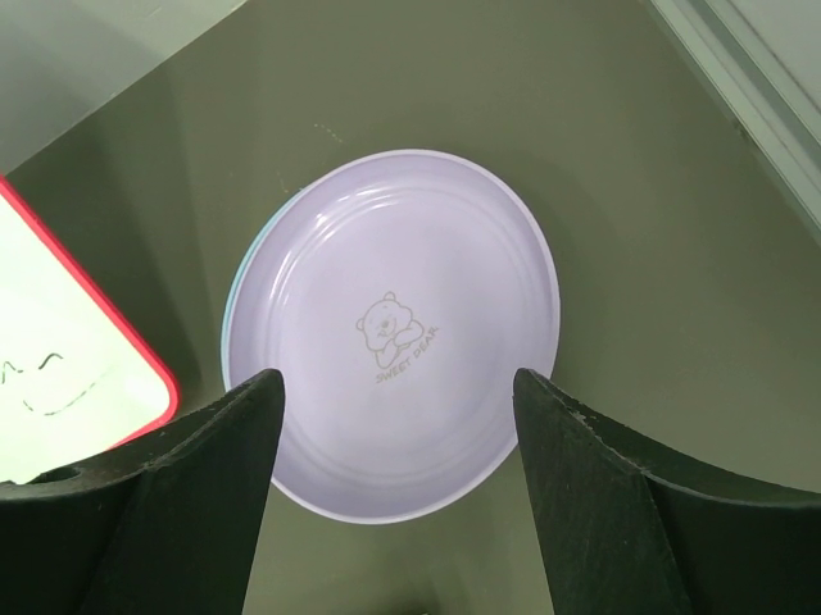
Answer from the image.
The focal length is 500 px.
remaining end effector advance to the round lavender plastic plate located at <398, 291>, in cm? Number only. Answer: 11.4
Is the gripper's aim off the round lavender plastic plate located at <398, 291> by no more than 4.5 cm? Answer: No
